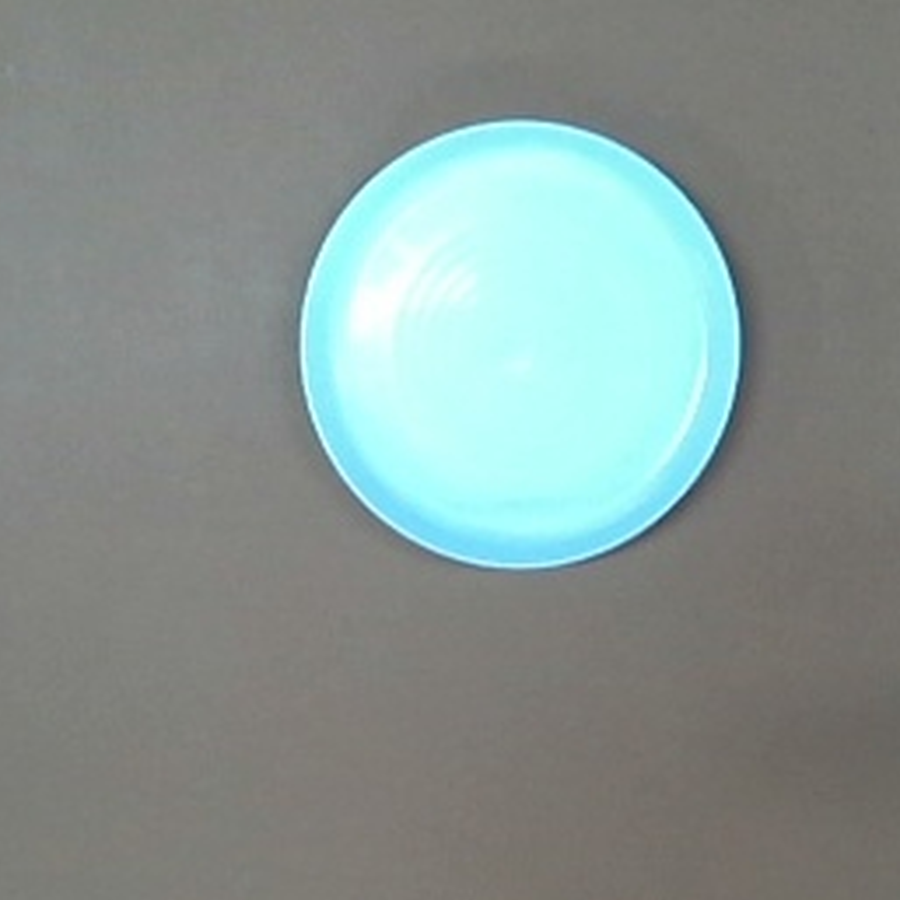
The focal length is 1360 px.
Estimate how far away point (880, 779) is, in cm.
60.5
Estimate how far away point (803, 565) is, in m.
0.593
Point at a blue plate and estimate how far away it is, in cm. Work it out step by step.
Pixel: (520, 334)
Endpoints: (520, 124), (520, 565)
Span in the image = 565 - 124 = 441 px
Physical span ≈ 18.4 cm
Distance = focal length * physical span / span in the image = 1360 * 18.4 / 441 = 56.7 cm
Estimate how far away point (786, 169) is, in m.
0.566
